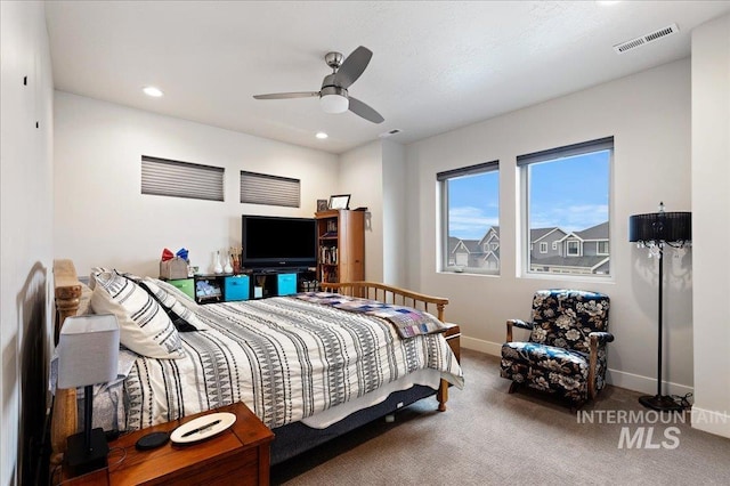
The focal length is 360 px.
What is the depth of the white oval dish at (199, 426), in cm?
146.8
